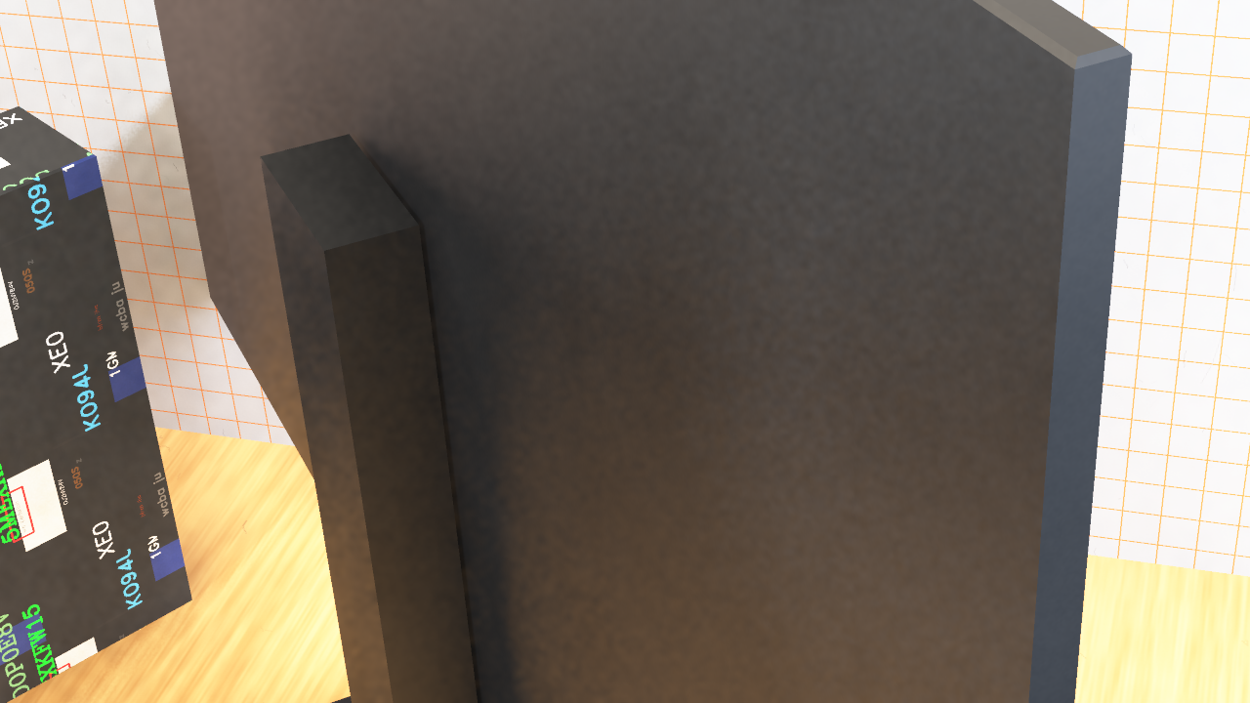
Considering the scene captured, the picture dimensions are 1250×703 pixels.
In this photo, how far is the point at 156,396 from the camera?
0.946 m

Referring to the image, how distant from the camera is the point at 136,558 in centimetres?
82.7

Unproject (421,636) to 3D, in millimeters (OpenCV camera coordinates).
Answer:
(-58, 80, 608)

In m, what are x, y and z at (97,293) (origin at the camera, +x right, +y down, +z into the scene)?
(-0.188, -0.021, 0.765)

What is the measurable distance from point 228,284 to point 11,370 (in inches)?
4.50

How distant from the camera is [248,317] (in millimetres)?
823

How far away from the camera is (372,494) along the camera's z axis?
0.575 m

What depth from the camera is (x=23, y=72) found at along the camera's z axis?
0.866 m

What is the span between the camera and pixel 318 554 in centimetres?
87.6

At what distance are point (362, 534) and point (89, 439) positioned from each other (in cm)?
23.8

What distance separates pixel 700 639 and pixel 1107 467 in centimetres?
43.1

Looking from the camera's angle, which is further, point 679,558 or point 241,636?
point 241,636

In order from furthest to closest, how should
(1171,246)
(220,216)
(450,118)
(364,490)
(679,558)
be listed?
1. (220,216)
2. (1171,246)
3. (364,490)
4. (450,118)
5. (679,558)

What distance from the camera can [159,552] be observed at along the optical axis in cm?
83.4

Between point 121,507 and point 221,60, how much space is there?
0.610ft

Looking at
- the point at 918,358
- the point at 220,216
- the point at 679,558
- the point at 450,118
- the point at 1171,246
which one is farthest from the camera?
the point at 220,216

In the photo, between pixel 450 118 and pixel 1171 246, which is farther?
pixel 1171 246

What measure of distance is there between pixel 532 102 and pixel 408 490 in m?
0.175

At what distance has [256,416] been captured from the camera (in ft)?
3.069

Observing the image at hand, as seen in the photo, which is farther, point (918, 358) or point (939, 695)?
point (939, 695)

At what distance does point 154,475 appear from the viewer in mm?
817

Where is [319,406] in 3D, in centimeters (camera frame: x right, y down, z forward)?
(-8.4, 1.5, 59.3)

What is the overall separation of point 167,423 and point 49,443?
0.176m
